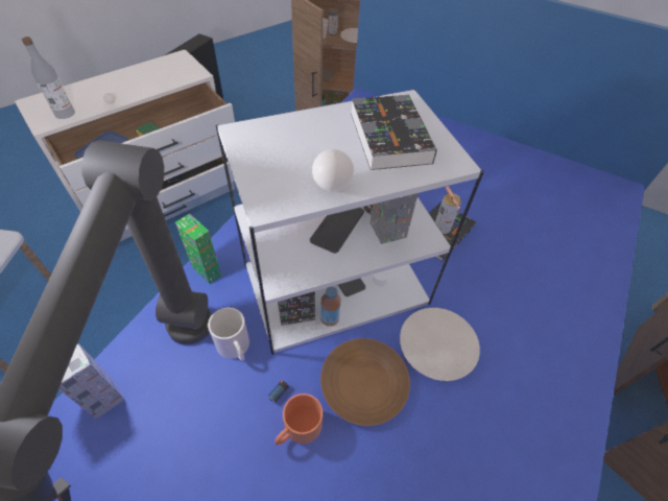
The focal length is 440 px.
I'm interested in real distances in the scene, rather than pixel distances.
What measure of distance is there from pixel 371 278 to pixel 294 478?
1.821 feet

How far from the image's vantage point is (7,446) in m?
0.534

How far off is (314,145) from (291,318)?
1.561 feet

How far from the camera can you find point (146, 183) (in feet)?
2.421

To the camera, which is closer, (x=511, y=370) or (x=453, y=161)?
(x=453, y=161)

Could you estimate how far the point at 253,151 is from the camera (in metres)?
0.858

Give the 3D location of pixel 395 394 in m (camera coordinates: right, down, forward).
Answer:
(0.149, 0.349, 1.065)

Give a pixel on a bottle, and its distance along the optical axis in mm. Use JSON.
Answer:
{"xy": [330, 307], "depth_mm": 1090}

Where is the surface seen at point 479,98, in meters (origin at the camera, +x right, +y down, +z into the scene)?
(0.552, -0.575, 1.658)

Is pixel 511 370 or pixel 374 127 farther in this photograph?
pixel 511 370

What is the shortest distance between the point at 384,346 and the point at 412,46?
1.149 metres

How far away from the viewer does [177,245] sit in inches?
88.41

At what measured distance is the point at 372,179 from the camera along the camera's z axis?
32.41 inches

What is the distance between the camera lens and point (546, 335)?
3.904ft

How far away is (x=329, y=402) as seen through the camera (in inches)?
40.83

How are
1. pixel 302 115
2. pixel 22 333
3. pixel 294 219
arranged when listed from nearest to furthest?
pixel 294 219
pixel 302 115
pixel 22 333

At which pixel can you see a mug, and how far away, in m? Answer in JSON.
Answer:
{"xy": [227, 328], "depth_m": 1.148}

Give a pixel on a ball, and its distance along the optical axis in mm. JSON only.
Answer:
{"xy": [333, 170], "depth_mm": 742}

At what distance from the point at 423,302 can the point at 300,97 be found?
6.230ft

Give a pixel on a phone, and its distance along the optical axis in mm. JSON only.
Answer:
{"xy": [336, 230], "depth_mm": 1047}

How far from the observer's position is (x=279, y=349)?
3.687 ft
